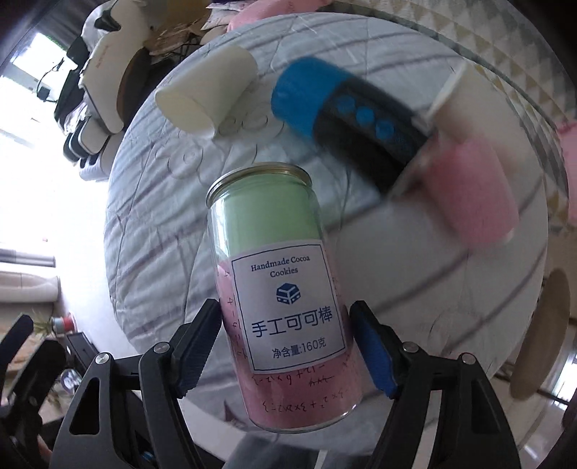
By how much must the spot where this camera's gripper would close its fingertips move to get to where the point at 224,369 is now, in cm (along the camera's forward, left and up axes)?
(3.1, 5.0, -6.5)

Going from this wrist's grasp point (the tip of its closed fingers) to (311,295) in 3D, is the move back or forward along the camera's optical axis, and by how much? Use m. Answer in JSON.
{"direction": "back", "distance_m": 0.032}

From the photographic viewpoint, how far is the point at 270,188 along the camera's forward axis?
0.110 m

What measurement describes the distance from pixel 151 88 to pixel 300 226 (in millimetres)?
1881

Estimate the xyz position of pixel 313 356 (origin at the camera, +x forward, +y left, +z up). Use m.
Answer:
(0.088, -0.013, -0.048)

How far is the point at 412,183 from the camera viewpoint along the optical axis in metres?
0.124

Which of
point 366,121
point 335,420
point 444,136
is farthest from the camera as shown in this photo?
point 444,136

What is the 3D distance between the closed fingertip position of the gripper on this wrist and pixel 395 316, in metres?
0.080

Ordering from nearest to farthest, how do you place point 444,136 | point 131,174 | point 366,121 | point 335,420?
1. point 335,420
2. point 366,121
3. point 444,136
4. point 131,174

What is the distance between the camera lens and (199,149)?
0.189m

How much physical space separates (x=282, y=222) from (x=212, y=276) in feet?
0.307

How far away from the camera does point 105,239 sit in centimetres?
21.0

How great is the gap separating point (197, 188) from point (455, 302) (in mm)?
236

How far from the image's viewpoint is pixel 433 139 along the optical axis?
0.094 metres

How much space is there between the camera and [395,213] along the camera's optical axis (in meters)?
0.148

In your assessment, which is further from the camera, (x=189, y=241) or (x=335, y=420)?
(x=189, y=241)

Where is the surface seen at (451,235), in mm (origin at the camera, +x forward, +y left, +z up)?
(136, -129, 9)

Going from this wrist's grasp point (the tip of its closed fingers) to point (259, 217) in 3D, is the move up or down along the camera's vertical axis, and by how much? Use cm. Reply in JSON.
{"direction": "up", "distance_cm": 5.1}

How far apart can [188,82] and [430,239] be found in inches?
8.79

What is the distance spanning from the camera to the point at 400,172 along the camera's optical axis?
0.349 ft

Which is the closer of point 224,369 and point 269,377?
point 269,377

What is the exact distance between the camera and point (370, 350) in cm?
8.6

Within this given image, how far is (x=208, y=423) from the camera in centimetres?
16.4

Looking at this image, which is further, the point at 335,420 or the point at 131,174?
the point at 131,174

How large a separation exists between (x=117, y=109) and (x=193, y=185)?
148.2cm

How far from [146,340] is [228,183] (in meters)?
0.181

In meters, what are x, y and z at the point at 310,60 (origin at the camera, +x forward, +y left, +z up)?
(0.115, -0.018, 0.132)
